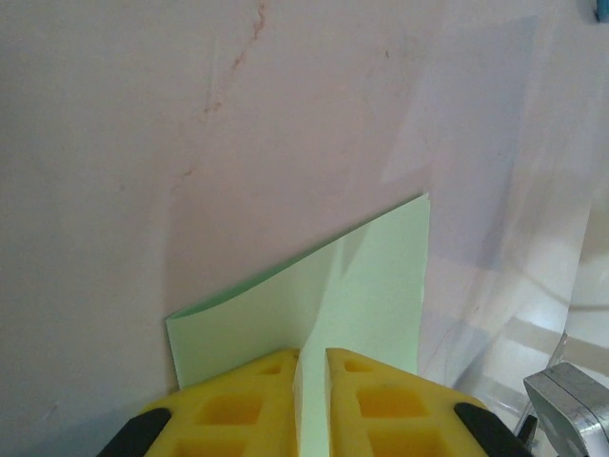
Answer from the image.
[request] Camera distance of point x=185, y=261 in centimeters?
[reply] About 6.7cm
[request] Camera distance of point x=552, y=54 in centimeters?
[reply] About 21.3cm
[request] Which has the larger distance to the camera, point x=422, y=57 or point x=391, y=402?
[reply] Point x=422, y=57
[request] Quick one: point x=508, y=258 or point x=278, y=293, which is farther out from the camera?
[reply] Point x=508, y=258
[request] Between point x=552, y=54 and point x=508, y=258, what's the distance in centimeters?
[reply] About 12.1cm
[request] Distance from point x=185, y=261 to point x=422, y=57 in centimeters?
[reply] About 9.2cm
[request] Give me the range from the camera to point x=378, y=336. Use centimeters.
[reply] About 12.7cm
[request] Estimate how far point x=278, y=293 lies from point x=378, y=336 in the physical scene. Use centimeters.
[reply] About 5.5cm
